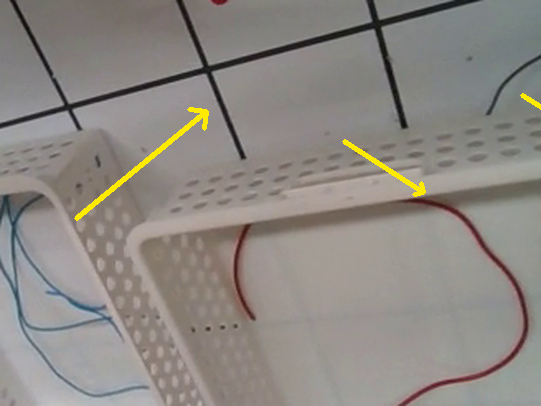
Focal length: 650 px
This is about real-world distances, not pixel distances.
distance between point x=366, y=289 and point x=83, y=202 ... 19.7 centimetres
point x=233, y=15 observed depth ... 35.4 centimetres
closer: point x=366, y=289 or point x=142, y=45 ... point x=142, y=45
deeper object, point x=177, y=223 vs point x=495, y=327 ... point x=495, y=327
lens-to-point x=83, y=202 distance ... 37.4 centimetres
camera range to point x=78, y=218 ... 36.6 centimetres
